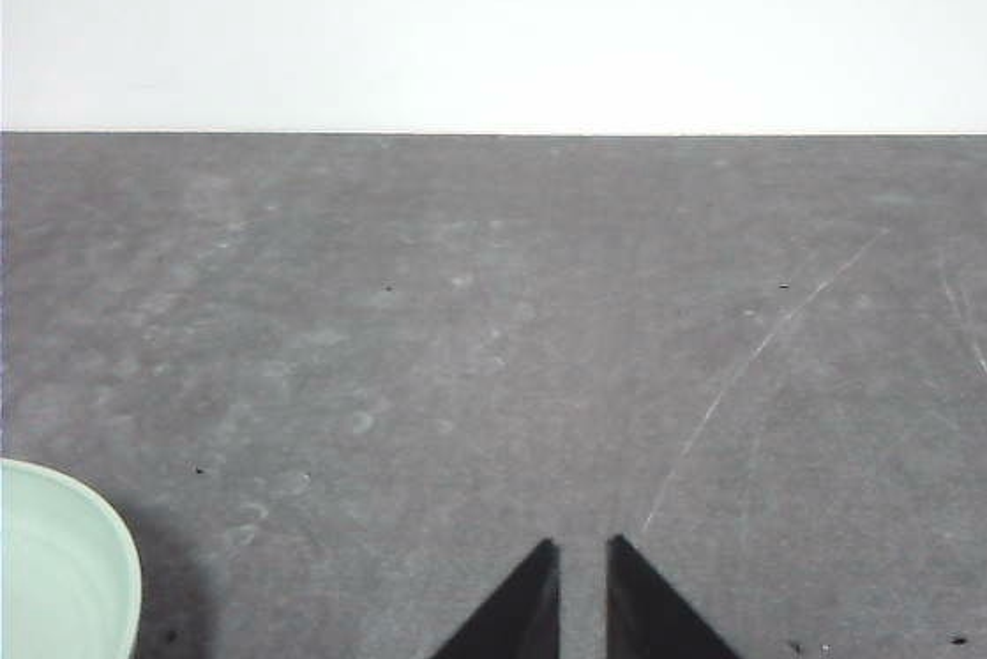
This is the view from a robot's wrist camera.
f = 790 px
In the wrist image, what vertical offset does the green plate at x=73, y=571 have from the end effector's pointing axis?
(a) up: 0.083 m
(b) down: 0.083 m
b
How far left or right of the fingertips is the green plate at x=73, y=571?
(a) right: 0.166 m
(b) left: 0.166 m
b
Horizontally speaking, is the long pale scratch at x=786, y=318 right of the tool tip?
(a) No
(b) Yes
b
